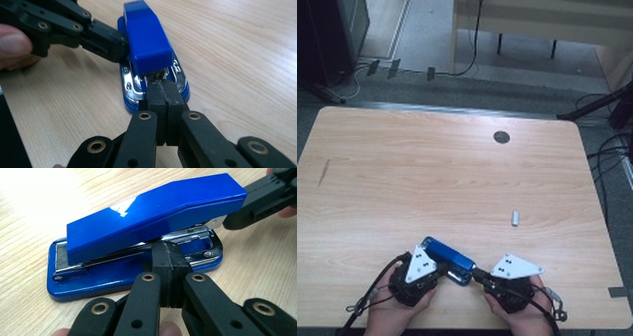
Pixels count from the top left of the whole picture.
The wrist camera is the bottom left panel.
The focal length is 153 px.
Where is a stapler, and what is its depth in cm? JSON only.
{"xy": [150, 213], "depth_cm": 8.3}
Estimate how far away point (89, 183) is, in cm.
18.1
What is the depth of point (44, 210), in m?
0.15
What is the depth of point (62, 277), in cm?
9.7
